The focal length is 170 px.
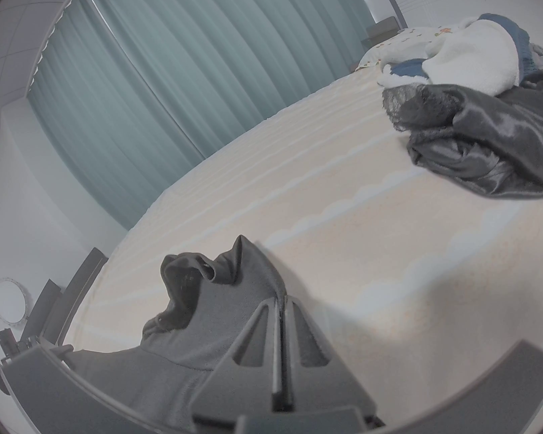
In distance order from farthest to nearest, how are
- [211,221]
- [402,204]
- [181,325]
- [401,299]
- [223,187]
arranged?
[223,187] > [211,221] > [181,325] > [402,204] > [401,299]

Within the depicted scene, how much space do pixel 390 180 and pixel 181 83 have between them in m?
1.581

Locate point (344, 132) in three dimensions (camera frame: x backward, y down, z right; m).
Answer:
(-0.238, -0.129, 0.113)

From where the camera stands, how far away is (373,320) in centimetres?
7.3

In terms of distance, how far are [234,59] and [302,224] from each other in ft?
4.685

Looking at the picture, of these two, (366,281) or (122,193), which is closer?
(366,281)

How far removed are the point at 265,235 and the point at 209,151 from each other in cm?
144.1

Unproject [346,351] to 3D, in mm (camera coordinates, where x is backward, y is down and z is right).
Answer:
(-70, 67, 37)

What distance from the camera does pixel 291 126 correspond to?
0.452 meters

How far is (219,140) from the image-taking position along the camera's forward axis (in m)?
1.328

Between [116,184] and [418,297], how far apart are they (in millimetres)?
2388

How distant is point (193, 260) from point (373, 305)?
131mm

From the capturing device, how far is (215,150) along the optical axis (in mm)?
1380

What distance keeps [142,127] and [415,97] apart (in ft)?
6.069

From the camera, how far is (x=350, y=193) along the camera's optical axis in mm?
146

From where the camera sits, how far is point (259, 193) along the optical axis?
0.249m

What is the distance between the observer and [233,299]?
126mm

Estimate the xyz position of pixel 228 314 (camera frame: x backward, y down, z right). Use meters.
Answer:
(-0.119, 0.073, -0.032)

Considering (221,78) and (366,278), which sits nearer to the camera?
(366,278)

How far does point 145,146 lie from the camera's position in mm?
1338

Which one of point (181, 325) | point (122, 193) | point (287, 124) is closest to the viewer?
point (181, 325)

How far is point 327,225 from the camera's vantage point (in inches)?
5.36

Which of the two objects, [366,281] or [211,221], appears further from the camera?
[211,221]
